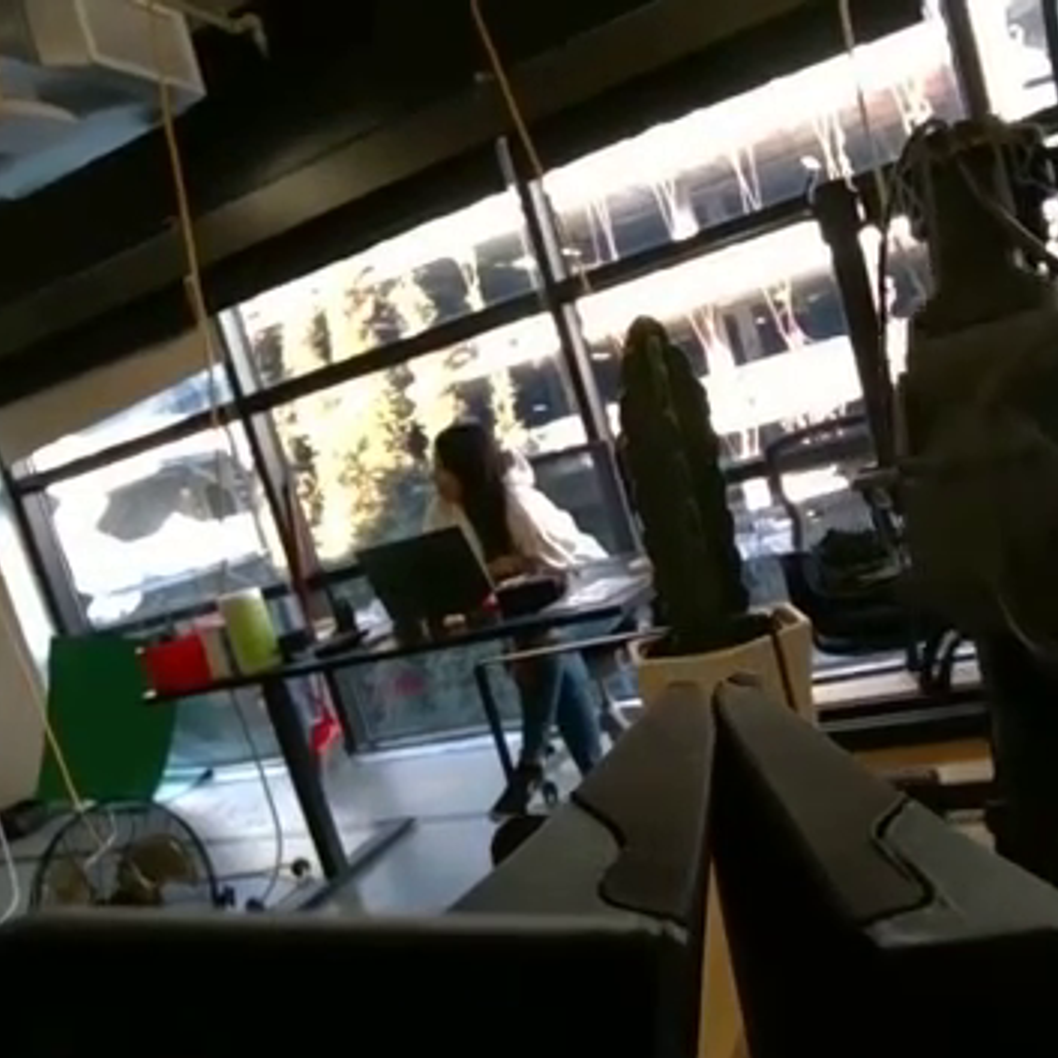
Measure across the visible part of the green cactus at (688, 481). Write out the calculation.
Physical size ≈ 6.4 cm
Opposite edges: (632, 493), (720, 475)
Size in the image = √((720 - 632)² + (493 - 475)²) = 90 px
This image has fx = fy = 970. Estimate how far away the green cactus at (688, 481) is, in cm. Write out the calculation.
Depth = focal length × physical size / size in the image = 970 × 6.4 / 90 = 69.0 cm
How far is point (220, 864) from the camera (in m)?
3.249
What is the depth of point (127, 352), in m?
3.895
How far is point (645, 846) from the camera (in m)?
0.066
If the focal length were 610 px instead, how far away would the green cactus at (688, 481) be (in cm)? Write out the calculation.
Depth = focal length × physical size / size in the image = 610 × 6.4 / 90 = 43.4 cm
